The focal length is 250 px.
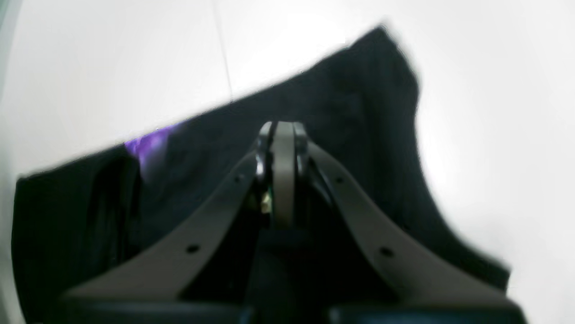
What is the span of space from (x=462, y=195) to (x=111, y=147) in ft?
1.082

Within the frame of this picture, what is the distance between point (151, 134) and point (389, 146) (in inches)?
8.97

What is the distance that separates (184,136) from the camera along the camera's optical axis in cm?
23.8

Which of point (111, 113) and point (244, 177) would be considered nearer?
point (244, 177)

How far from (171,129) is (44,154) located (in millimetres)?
211

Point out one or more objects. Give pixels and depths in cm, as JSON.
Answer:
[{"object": "T-shirt", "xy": [359, 90], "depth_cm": 18.9}]

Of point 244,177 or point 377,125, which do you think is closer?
point 244,177

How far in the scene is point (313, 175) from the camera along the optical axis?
90 mm

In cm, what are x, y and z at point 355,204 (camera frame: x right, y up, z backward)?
(2.0, -1.3, -7.4)

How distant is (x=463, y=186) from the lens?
6.36 inches

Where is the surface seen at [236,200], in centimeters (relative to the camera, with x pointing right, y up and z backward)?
(-1.6, -1.2, -7.6)

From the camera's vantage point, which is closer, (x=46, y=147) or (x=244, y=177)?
(x=244, y=177)

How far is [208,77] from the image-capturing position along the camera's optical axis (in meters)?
0.237

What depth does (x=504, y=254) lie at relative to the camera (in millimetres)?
151

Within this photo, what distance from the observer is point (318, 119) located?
0.197 meters

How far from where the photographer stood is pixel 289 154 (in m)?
0.096

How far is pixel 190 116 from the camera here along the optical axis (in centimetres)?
24.0

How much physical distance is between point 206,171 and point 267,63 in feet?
0.355
